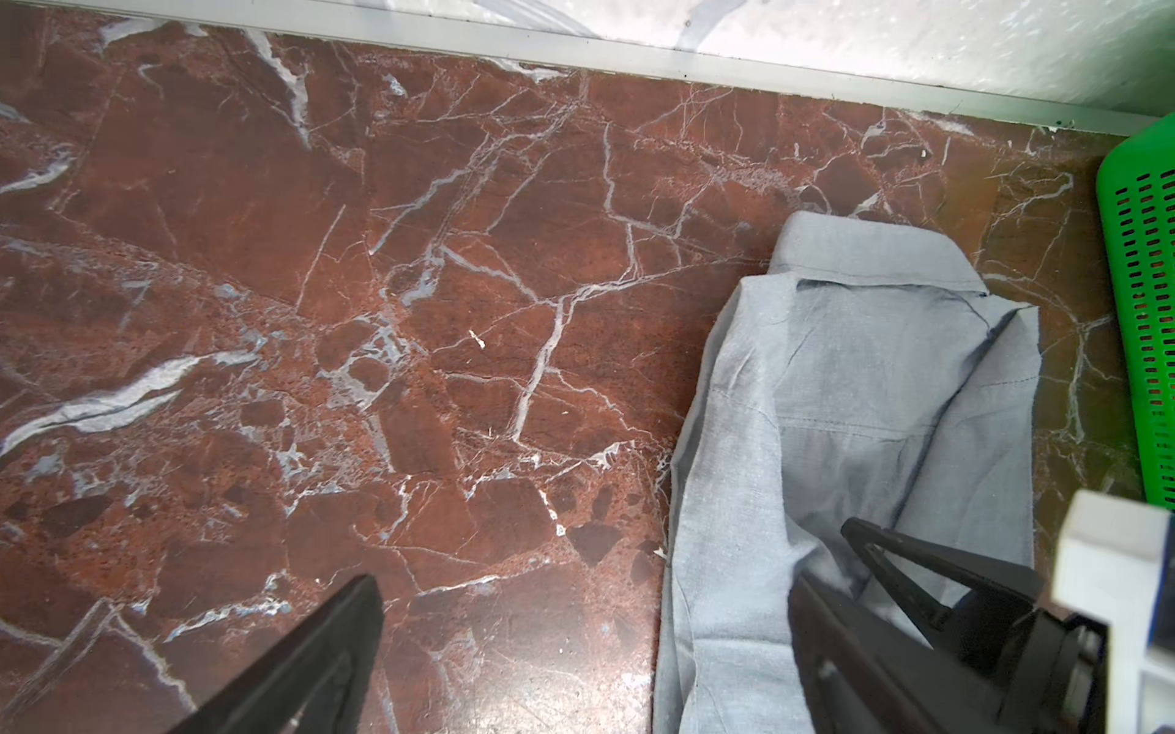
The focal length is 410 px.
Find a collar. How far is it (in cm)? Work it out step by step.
Location: (859, 266)
Edge pixels: (878, 285), (886, 223)
Span in pixels = √((886 - 878)² + (285 - 223)²) = 63 px
Real span ≈ 3.7 cm
Distance = focal length · real span / span in pixels = 410 · 3.7 / 63 = 24.1 cm
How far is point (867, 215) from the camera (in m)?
0.285
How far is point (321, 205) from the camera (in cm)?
22.5
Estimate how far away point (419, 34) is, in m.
0.246
